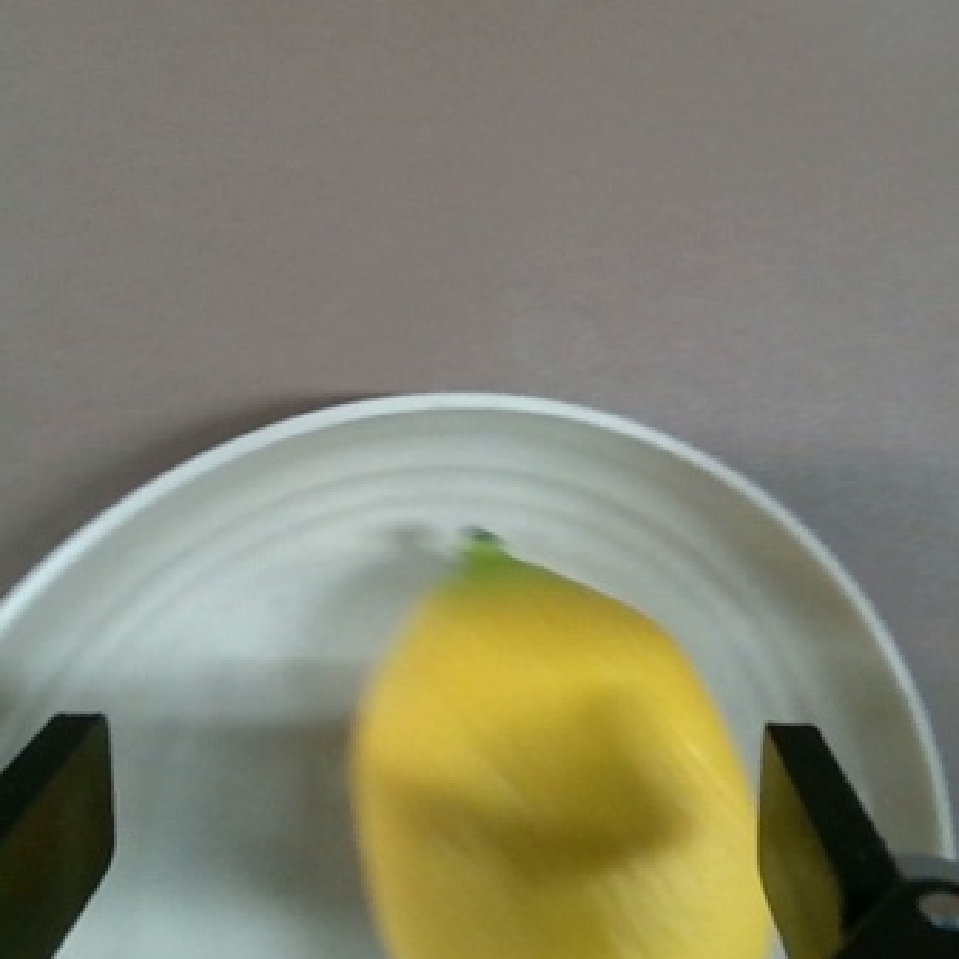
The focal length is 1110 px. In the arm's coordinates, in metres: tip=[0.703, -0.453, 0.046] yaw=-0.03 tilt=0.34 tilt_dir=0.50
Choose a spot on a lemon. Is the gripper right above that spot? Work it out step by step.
Lemon: at (550, 789)
Going straight down, the gripper lands at: (437, 776)
Gap right in the image ≈ 0.014 m
Gap up in the image ≈ 0.000 m
Image right, in the arm's axes = (cos(yaw), sin(yaw)) = (cos(-0.03), sin(-0.03)) = (1.000, -0.030)
Image up, in the arm's axes = (-sin(yaw), cos(yaw)) = (0.030, 1.000)
Move = gap right * image right + gap up * image up = 0.014 * (1.000, -0.030) + 0.000 * (0.030, 1.000) = (0.014, 0.000) m
Target = tip + move = (0.703, -0.453) + (0.014, 0.000) = (0.717, -0.453) m
Distance to move = sqrt(0.014^2 + 0.000^2) = 0.014 m
Lined up (within 0.02 m)? 0.014 < 0.02, so yes
